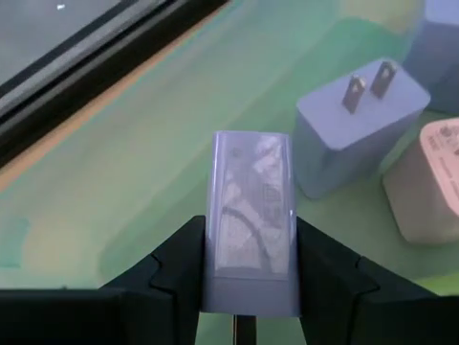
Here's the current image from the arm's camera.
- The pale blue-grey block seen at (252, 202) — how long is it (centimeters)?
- 5.4 centimeters
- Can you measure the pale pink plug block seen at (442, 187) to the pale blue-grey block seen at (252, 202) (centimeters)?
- 7.8 centimeters
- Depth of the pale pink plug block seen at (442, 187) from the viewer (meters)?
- 0.115 meters
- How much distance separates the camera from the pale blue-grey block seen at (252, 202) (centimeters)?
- 9.2 centimeters
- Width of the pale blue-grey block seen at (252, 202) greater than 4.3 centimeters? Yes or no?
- no
